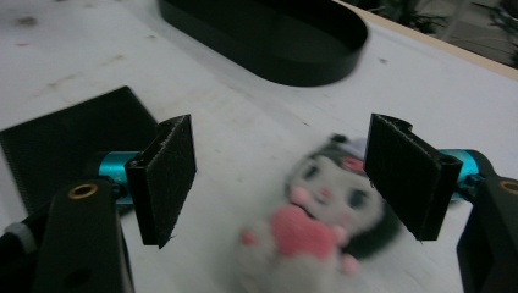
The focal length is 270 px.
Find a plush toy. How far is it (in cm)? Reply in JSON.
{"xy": [330, 189], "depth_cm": 13.8}
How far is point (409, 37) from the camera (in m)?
0.353
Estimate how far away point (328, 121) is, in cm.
23.9
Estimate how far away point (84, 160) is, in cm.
19.3
